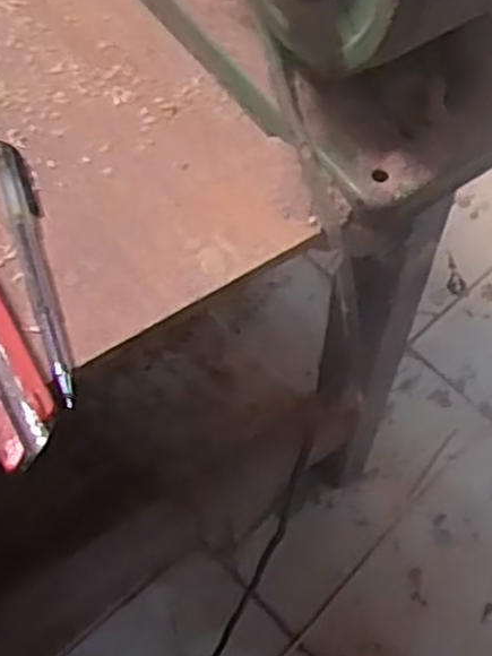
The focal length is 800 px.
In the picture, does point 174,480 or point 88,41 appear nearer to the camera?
point 88,41

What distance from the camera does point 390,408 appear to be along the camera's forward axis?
1093 millimetres

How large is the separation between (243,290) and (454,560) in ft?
1.49

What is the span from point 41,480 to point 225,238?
710 millimetres

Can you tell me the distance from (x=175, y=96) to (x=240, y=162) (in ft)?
0.18

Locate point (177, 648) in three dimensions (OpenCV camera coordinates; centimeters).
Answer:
(-8.0, 37.1, 91.6)

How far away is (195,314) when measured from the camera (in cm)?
113.4

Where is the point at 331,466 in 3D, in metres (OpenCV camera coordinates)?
(0.104, 0.168, 0.964)

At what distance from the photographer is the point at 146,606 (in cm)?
93.8

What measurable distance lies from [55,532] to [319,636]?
0.40 metres

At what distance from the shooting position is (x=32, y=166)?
0.39 m

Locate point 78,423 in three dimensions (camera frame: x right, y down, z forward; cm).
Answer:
(-20.8, 11.9, 99.7)

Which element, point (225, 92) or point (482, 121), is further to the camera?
point (225, 92)

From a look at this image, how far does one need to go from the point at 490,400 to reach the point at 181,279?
2.745ft

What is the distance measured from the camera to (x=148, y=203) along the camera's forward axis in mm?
376

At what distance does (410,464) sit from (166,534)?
13.55 inches

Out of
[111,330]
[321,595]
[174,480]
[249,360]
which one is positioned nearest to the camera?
[111,330]

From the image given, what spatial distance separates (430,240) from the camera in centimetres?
60.2

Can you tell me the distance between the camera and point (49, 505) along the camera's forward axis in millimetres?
1054

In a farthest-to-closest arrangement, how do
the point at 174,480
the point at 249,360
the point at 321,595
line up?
the point at 249,360 → the point at 321,595 → the point at 174,480

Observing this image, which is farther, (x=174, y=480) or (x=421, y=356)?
(x=421, y=356)

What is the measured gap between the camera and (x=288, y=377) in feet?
3.89

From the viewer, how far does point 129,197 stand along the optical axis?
1.243 ft
